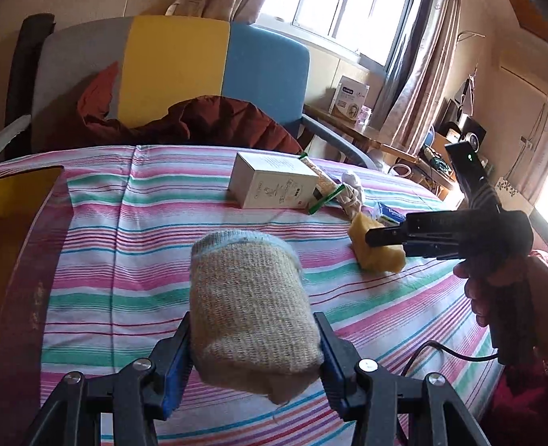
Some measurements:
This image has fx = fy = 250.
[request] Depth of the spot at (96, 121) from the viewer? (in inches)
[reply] Estimated at 19.4 in.
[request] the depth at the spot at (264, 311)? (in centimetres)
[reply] Approximately 9.1 cm.
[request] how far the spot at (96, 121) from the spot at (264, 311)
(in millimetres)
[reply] Best guess: 687 mm.
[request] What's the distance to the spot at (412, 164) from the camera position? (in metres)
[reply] Depth: 1.280 m.
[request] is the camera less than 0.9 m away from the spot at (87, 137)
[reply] yes
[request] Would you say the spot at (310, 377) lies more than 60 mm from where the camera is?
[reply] yes
